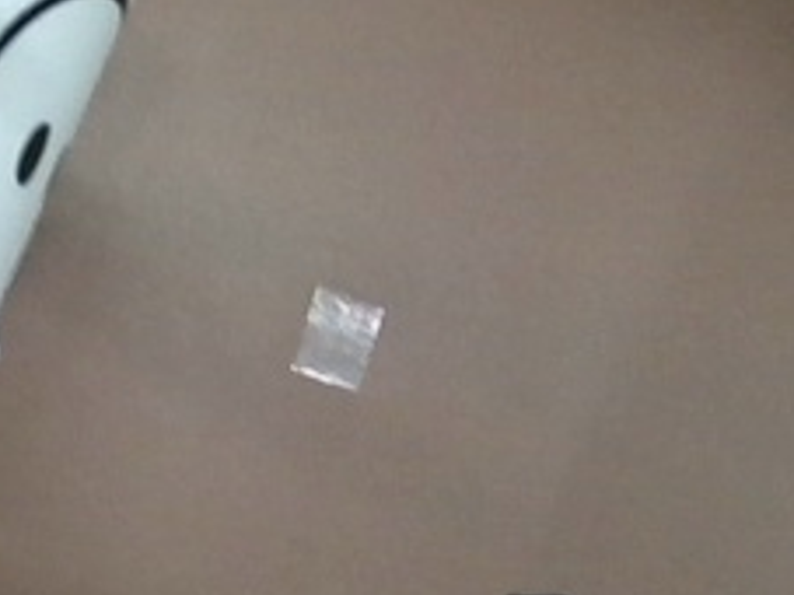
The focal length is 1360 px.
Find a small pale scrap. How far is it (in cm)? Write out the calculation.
Location: (344, 337)
Edge pixels: (323, 382), (351, 299)
Span in the image = √((351 - 323)² + (382 - 299)²) = 88 px
Actual span ≈ 2.9 cm
Depth = focal length · actual span / span in the image = 1360 · 2.9 / 88 = 44.8 cm
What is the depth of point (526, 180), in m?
0.472
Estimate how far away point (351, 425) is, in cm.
44.9
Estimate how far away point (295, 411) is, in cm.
44.8
